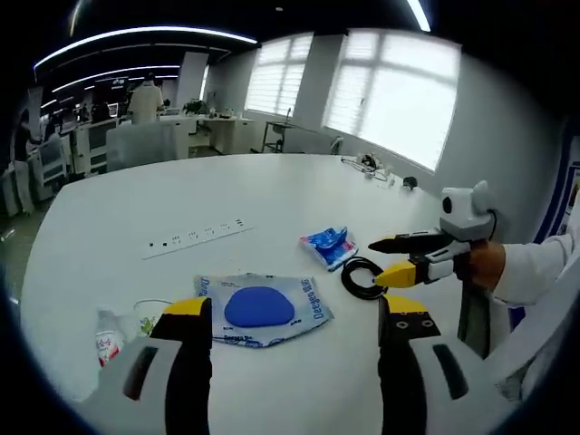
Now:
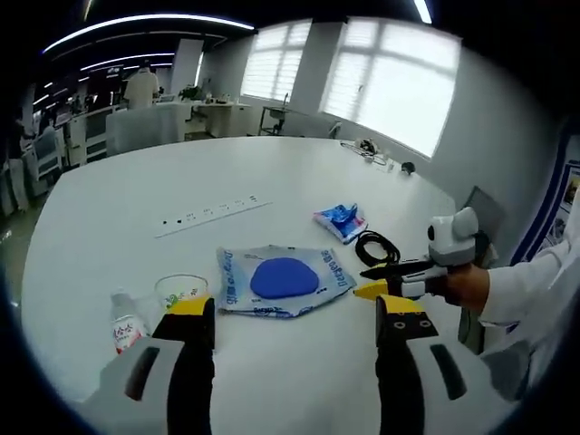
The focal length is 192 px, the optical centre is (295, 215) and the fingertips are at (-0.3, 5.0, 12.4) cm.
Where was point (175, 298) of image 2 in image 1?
[148, 320]
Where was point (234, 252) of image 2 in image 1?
[211, 279]
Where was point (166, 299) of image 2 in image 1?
[141, 321]
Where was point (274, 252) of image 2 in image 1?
[251, 280]
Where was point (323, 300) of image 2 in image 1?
[297, 332]
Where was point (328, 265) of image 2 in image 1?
[307, 296]
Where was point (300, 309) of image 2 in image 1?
[270, 340]
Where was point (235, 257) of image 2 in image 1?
[211, 284]
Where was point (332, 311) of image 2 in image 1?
[306, 342]
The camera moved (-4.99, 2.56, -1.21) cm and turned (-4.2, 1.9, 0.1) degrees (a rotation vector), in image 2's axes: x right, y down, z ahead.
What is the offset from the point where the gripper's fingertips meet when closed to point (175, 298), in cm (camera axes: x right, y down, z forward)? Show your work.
Same point in image 1: (148, 320)
Lens distortion: too large to triangulate
Estimated depth ≈ 16.9 cm
Right of the camera ≈ -13.5 cm
Down from the camera ≈ 9.3 cm
Offset = (right, down, depth) − fingertips = (-13.5, 9.3, 16.9) − (-0.3, 5.0, 12.4) = (-13.2, 4.3, 4.5) cm
Between the fingers? no
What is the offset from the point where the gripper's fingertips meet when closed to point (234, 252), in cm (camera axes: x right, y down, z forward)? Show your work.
Same point in image 1: (211, 279)
Lens distortion: too large to triangulate
Estimated depth ≈ 30.1 cm
Right of the camera ≈ -10.1 cm
Down from the camera ≈ 6.1 cm
Offset = (right, down, depth) − fingertips = (-10.1, 6.1, 30.1) − (-0.3, 5.0, 12.4) = (-9.8, 1.1, 17.7) cm
Between the fingers? no
